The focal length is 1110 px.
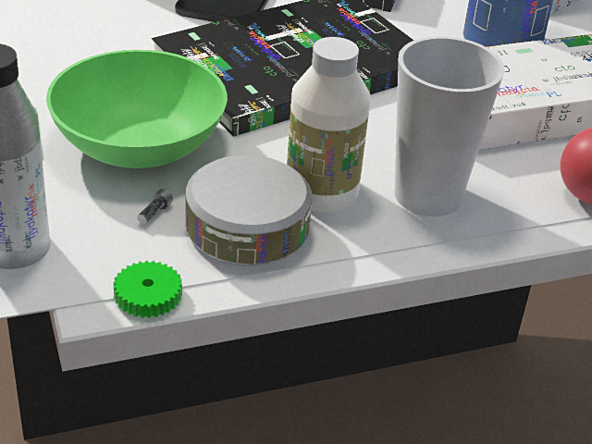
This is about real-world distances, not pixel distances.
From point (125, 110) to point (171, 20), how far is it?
0.525ft

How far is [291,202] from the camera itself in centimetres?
73.2

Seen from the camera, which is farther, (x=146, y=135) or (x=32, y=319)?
(x=32, y=319)

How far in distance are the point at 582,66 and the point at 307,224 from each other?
303 millimetres

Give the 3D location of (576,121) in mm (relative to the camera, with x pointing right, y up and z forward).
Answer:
(221, 79, 870)

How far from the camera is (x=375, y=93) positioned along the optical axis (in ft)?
2.981

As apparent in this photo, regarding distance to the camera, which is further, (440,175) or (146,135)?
(146,135)

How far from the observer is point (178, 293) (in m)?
0.693

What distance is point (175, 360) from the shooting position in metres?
1.723

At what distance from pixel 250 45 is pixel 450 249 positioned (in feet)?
0.896

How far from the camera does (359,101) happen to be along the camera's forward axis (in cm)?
73.7

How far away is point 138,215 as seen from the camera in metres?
0.753

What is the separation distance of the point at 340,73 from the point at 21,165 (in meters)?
0.213

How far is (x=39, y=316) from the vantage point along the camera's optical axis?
1.579 metres

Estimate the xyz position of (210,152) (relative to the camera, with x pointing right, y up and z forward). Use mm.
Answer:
(-64, 52, 830)

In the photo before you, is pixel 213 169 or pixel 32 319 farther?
pixel 32 319

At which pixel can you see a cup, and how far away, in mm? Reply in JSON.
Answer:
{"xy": [441, 119], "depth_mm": 726}

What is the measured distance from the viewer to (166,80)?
2.818 ft

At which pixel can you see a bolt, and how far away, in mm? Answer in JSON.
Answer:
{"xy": [155, 205], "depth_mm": 761}
